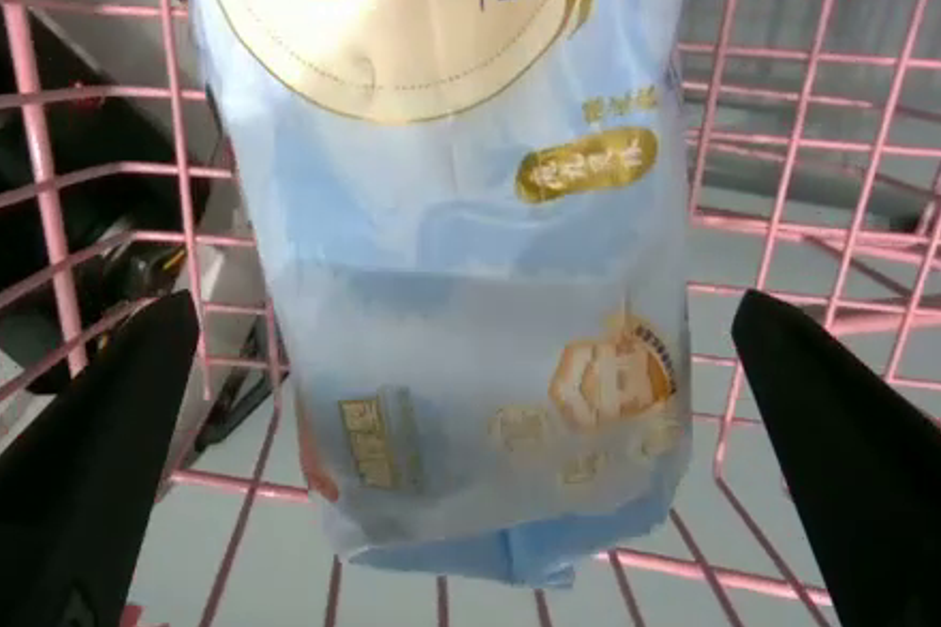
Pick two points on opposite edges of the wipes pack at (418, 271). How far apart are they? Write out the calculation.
Actual span: about 6.5 cm
Edges: (263, 272), (682, 270)
Apparent span = sqrt((682 - 263)^2 + (272 - 270)^2) = 419 px
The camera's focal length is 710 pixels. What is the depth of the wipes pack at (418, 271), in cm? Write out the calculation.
Distance from the camera = focal length * actual span / apparent span = 710 * 6.5 / 419 = 11.0 cm
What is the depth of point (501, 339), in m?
0.110
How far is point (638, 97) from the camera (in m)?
0.097
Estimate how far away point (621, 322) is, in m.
0.109
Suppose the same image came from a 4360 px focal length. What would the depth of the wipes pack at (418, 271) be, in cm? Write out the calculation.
Distance from the camera = focal length * actual span / apparent span = 4360 * 6.5 / 419 = 67.6 cm
